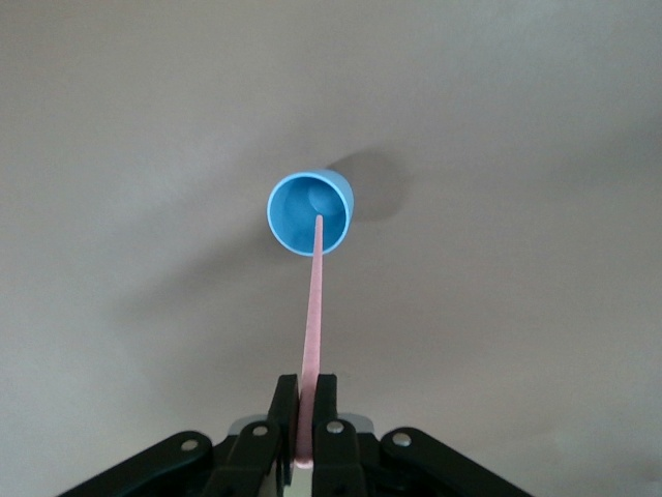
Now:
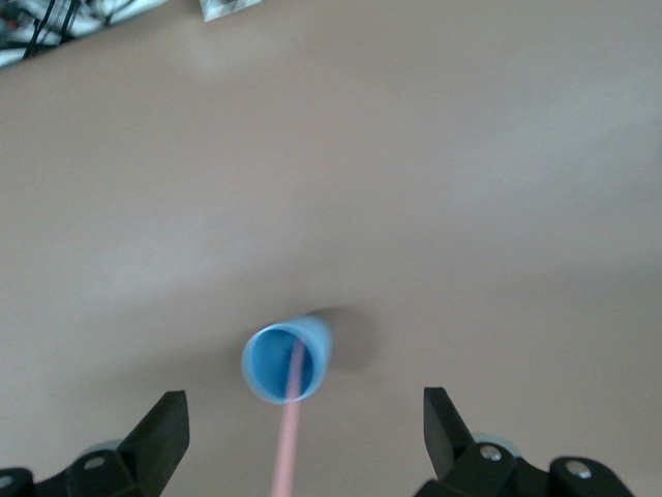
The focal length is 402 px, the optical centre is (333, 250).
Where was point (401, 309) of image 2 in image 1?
[423, 135]
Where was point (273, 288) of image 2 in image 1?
[281, 151]
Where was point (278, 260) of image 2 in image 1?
[278, 119]
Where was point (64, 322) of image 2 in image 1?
[92, 246]
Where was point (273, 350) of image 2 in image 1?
[297, 210]
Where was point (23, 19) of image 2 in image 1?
out of view
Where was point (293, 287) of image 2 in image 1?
[301, 144]
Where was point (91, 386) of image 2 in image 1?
[139, 299]
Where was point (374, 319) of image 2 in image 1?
[396, 155]
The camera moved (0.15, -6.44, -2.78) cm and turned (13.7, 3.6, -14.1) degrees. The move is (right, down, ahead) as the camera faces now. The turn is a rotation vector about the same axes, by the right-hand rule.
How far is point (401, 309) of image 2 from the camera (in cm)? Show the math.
In image 1: (423, 135)
Lens distortion: small
With the camera's turn undone = (423, 135) rotated by (-13.7, -3.6, 14.1) degrees = (407, 255)
Shift in y = 255 − 309 = -54 px
Pixels from centre = 255 − 250 = 5 px
Depth = (focal length × move down − pixels from centre × move ahead) / shift = (402 × (-6.44) − 5 × (-2.78)) / (-54) = (-2588.88 − (-13.9)) / (-54) = -2574.98 / (-54) = 47.7 cm
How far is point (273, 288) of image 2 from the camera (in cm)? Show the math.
In image 1: (281, 151)
Lens distortion: small
With the camera's turn undone = (281, 151) rotated by (-13.7, -3.6, 14.1) degrees = (271, 235)
Shift in y = 235 − 288 = -53 px
Pixels from centre = 235 − 250 = -15 px
Depth = (focal length × move down − pixels from centre × move ahead) / shift = (402 × (-6.44) − (-15) × (-2.78)) / (-53) = (-2588.88 − 41.7) / (-53) = -2630.58 / (-53) = 49.6 cm
